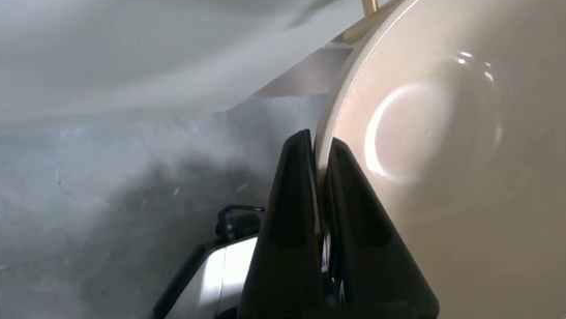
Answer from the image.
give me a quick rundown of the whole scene A black two-fingered gripper reaches up from the bottom of the view, at the rim of a large, glossy, cream-coloured round item on the right. A smooth white surface fills the upper left, with a mottled grey surface below it. A shadow falls across the grey area.
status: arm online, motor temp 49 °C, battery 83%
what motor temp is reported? 49 °C
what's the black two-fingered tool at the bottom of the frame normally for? gripping and holding objects
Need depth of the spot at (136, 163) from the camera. 68.0 cm
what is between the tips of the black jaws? the rim of the cream round item
